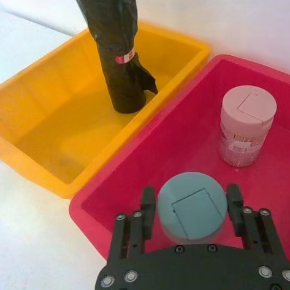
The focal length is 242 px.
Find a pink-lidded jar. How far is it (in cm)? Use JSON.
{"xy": [246, 124], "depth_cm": 21.4}
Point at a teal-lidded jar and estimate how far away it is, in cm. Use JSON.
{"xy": [189, 210], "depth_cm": 16.1}
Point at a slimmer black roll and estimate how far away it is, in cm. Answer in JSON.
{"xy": [119, 51], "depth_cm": 25.3}
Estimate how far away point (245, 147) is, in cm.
24.1
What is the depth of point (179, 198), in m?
0.17
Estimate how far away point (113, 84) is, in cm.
29.2
